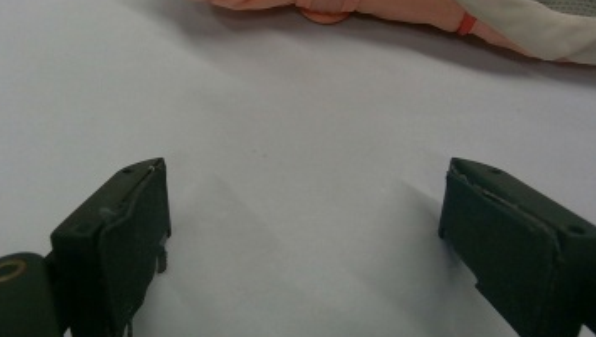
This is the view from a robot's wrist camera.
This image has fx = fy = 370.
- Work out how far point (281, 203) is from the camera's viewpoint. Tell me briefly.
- The photo places point (281, 203) at a depth of 113 mm.
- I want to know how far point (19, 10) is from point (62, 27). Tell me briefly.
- Point (19, 10) and point (62, 27) are 23 mm apart.
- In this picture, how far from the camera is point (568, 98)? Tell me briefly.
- Looking through the camera, point (568, 98) is about 138 mm away.
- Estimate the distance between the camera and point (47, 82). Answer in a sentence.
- The estimated depth of point (47, 82) from the camera is 125 mm.
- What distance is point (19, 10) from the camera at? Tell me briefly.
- Point (19, 10) sits 141 mm from the camera.
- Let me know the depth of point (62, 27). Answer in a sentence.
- Relative to the camera, point (62, 27) sits at a depth of 138 mm.
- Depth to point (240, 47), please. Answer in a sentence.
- From the viewpoint of this photo, point (240, 47) is 139 mm away.
